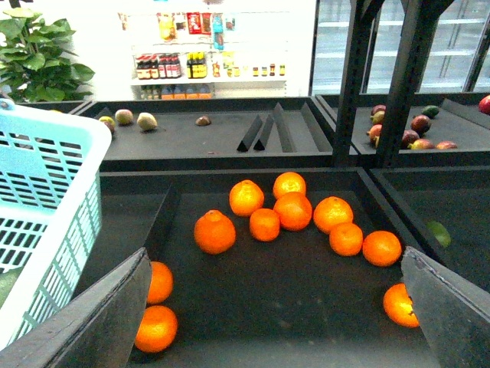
[request] how far from the basket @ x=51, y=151 are the gripper tips right now
Roughly is fine.
[reply] 0.41 metres from the fingertips.
